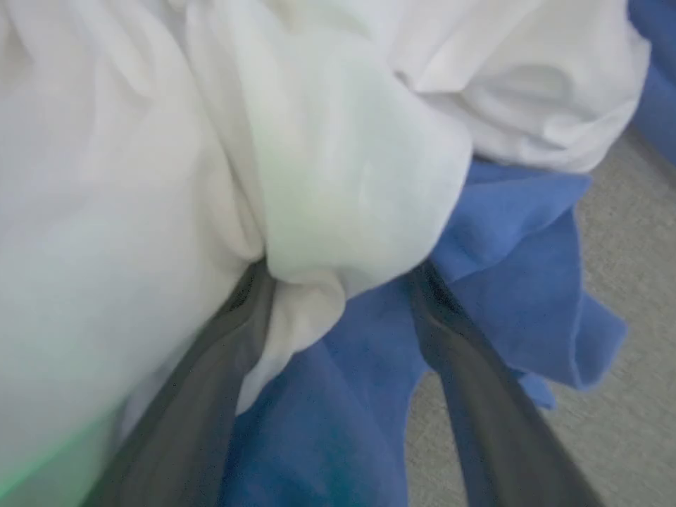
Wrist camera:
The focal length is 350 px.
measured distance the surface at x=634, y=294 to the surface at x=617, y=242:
17 mm.
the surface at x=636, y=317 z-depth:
111 mm.
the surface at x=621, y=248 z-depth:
112 mm.
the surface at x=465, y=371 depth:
78 mm.
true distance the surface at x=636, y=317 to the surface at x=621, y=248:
23 mm.
